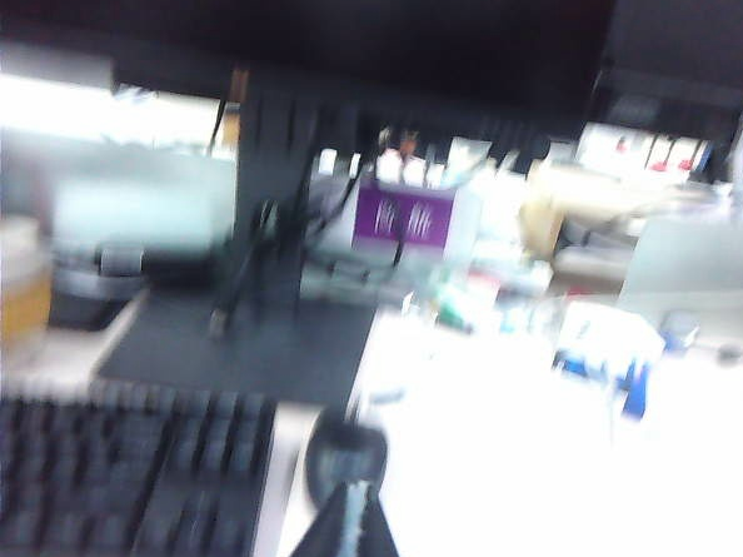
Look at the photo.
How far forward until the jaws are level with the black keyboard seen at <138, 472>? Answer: 7.4 inches.
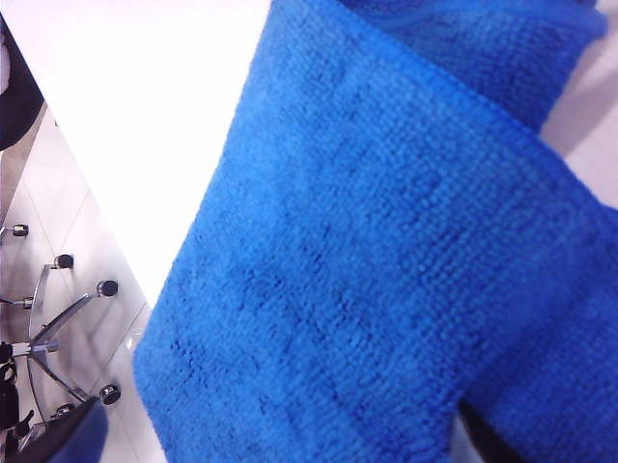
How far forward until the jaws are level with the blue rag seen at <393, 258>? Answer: 1.0 inches.
